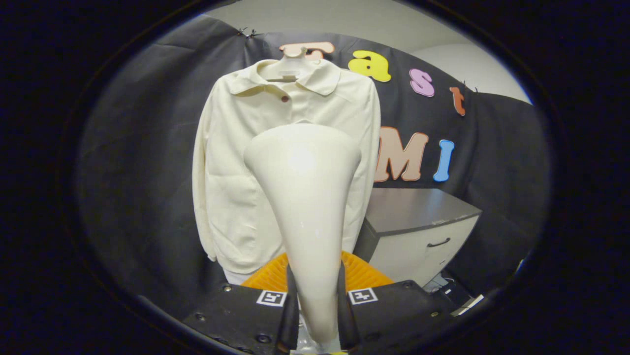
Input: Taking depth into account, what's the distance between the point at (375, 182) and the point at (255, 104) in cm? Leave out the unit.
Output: 65.2
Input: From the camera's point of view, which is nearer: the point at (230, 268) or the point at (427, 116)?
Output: point at (230, 268)
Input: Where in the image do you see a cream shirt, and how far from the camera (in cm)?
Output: (236, 162), 27.4 cm
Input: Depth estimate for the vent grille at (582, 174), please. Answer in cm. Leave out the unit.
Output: can't see any vent grille
